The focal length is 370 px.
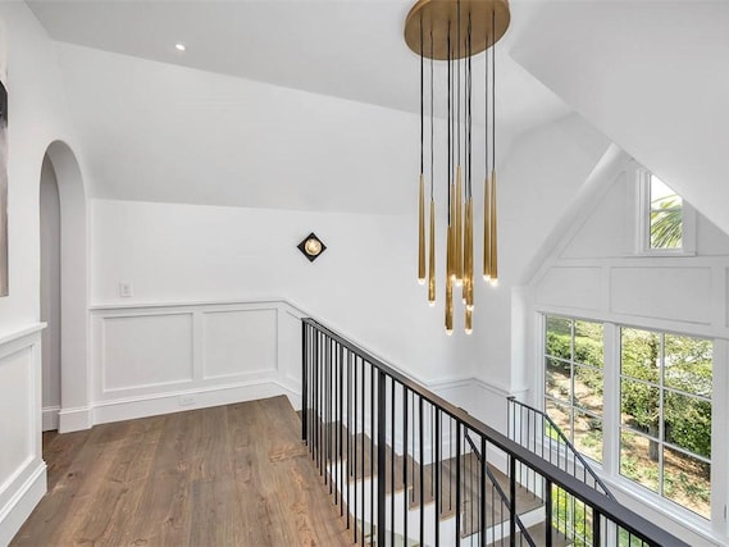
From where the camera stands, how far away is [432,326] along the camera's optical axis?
15.2 feet

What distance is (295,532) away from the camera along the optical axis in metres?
1.85

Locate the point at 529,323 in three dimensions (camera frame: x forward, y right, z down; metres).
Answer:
(4.27, 1.96, 0.59)

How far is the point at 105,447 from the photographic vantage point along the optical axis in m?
2.74

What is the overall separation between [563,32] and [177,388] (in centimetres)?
395

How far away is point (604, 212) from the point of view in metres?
3.44

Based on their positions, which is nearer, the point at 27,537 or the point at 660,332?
the point at 27,537

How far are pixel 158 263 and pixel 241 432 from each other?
1.66 m

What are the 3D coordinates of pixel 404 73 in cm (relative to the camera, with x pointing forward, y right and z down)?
(260, 29, -142)

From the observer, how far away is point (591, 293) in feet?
11.8

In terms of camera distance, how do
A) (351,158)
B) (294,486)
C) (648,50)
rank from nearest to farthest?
(648,50) → (294,486) → (351,158)

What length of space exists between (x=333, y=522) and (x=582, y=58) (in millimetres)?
2909

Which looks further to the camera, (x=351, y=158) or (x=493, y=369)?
(x=493, y=369)

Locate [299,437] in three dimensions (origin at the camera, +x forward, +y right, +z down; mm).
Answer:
(2848, -494, 1257)

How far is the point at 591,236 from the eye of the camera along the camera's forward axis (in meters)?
3.57

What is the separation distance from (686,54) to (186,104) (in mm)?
3084

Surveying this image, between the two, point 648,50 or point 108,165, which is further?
point 108,165

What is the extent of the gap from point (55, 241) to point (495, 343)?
4458 millimetres

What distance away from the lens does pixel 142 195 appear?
328cm

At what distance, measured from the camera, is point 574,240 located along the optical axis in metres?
3.75

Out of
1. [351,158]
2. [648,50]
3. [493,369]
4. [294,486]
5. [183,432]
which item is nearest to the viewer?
[648,50]

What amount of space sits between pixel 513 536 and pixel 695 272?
9.95 ft

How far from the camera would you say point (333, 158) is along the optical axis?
3.53 metres
